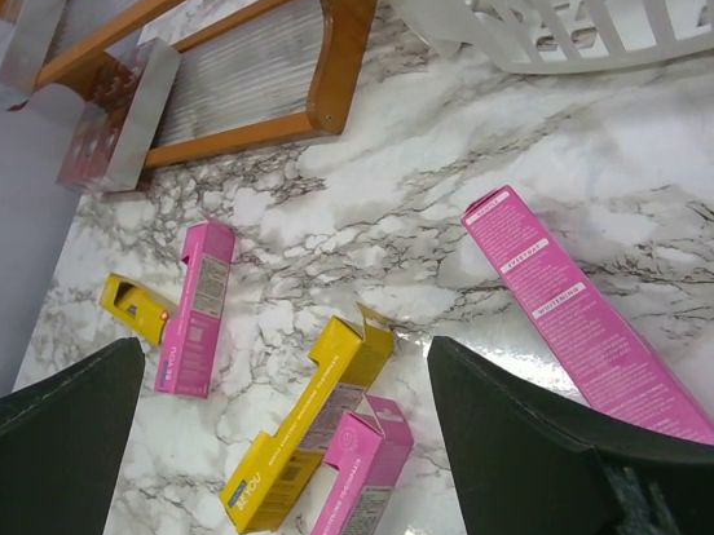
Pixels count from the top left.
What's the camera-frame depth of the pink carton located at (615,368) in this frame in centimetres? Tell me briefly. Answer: Approximately 21.9 centimetres.
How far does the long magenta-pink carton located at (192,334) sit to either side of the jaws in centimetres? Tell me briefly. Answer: Approximately 9.1 centimetres to the left.
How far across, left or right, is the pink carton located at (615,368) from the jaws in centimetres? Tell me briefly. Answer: Around 14.2 centimetres to the right.
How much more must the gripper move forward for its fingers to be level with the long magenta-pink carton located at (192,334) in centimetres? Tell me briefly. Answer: About 17.5 centimetres, forward only.
